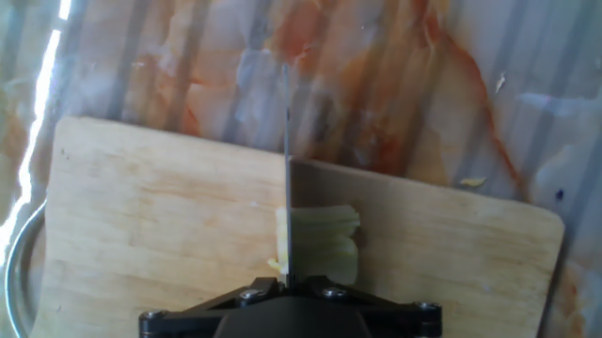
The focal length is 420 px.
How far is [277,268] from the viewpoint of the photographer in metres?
0.274

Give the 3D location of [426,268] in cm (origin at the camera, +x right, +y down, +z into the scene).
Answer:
(7.9, 6.7, 27.5)

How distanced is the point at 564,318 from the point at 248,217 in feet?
0.739

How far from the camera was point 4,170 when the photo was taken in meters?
0.299

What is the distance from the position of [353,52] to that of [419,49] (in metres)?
0.043

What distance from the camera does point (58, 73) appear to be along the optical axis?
11.42 inches

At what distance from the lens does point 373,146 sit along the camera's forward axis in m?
0.285

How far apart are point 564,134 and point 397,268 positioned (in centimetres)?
14.0

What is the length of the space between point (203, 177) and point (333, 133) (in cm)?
9.0

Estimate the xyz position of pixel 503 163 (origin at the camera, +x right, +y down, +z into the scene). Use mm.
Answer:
(132, -1, 282)

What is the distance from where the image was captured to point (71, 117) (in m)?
0.278

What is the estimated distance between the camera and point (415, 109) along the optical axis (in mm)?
281

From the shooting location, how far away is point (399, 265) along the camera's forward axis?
27.6cm

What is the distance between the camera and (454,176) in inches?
11.18

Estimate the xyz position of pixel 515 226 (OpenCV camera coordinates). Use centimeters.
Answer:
(13.4, 3.9, 27.0)

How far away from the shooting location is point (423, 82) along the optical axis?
27.9 centimetres

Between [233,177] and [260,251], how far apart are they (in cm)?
5.1

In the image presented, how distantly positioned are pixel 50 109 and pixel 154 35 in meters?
0.089
